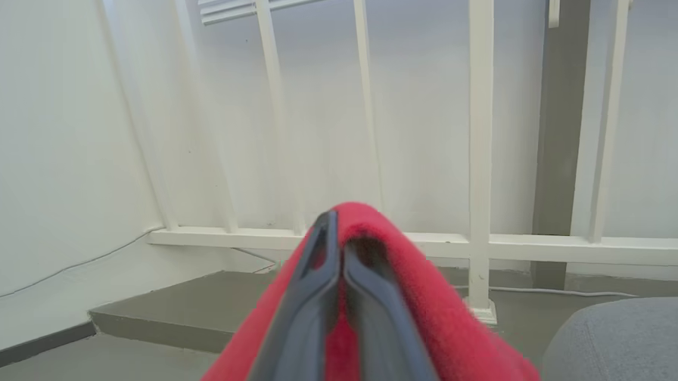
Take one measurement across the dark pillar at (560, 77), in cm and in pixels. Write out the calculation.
Real span ≈ 8.3 cm
Opposite edges: (542, 76), (584, 79)
Span in the image = √((584 − 542)² + (79 − 76)²) = 42 px
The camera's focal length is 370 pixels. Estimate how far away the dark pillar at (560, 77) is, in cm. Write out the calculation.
Distance from the camera = focal length × real span ÷ span in the image = 370 × 8.3 ÷ 42 = 73.1 cm
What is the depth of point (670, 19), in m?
0.689
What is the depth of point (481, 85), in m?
0.644
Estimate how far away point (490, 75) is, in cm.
63.6
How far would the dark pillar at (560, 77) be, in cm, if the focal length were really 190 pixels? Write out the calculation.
Distance from the camera = focal length × real span ÷ span in the image = 190 × 8.3 ÷ 42 = 37.5 cm
